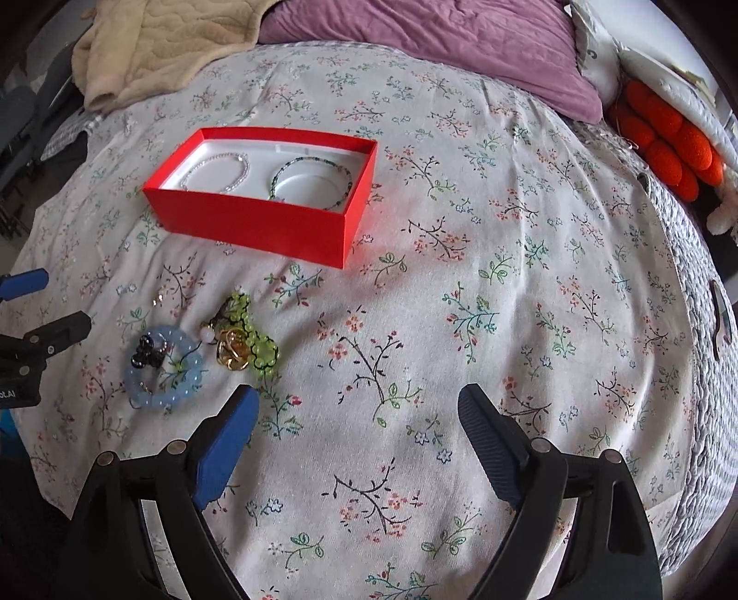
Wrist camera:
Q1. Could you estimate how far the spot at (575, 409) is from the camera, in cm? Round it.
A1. 16 centimeters

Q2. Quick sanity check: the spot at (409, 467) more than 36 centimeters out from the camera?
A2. no

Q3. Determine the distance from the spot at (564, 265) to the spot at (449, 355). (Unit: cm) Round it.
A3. 16 centimeters

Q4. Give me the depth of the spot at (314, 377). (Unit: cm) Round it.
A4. 17 centimeters

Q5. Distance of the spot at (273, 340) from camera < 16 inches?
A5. yes

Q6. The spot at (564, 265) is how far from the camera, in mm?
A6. 222 millimeters

